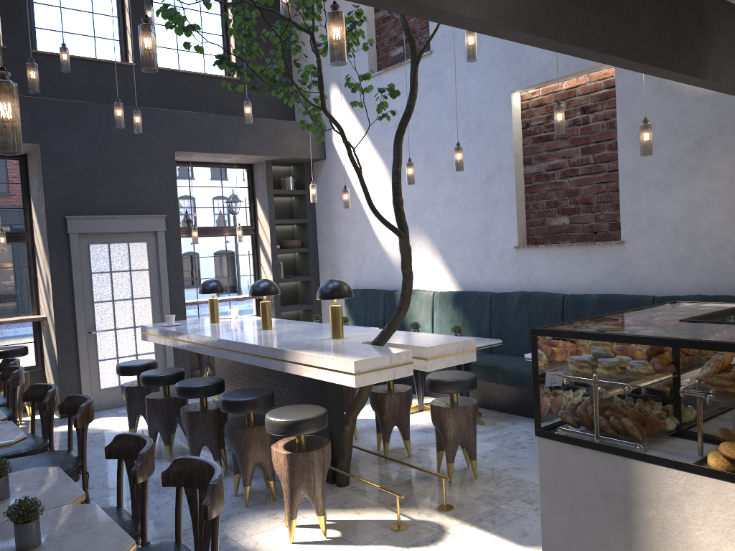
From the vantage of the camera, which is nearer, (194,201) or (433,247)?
(433,247)

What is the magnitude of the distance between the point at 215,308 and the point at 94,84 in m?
3.85

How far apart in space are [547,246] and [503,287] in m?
0.73

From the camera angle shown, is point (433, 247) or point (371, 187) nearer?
point (433, 247)

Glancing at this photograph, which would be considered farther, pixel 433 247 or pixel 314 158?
pixel 314 158

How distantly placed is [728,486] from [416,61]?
290cm

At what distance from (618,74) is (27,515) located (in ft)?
18.0

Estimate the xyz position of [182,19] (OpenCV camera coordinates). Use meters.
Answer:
(-0.98, -1.39, 3.39)

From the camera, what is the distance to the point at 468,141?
23.1 ft

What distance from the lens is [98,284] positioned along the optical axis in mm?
7247

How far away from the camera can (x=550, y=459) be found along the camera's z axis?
2.59 metres

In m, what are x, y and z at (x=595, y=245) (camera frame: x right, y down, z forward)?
(2.12, -0.34, 5.91)

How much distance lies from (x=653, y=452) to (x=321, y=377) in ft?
6.56

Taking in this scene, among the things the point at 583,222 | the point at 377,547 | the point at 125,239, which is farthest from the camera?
the point at 125,239

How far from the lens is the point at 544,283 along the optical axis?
6.38 metres

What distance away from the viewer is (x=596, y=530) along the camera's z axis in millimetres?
2445

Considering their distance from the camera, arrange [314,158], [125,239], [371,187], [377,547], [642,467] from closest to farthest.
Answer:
1. [642,467]
2. [377,547]
3. [125,239]
4. [371,187]
5. [314,158]

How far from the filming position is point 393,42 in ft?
26.5

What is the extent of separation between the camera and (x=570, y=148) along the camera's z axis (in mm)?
6206

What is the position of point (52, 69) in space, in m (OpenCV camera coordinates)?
(-3.78, -2.54, 7.63)

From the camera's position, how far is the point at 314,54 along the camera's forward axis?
9.22 metres

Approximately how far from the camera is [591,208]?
6.08 metres

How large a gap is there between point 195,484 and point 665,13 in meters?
3.22
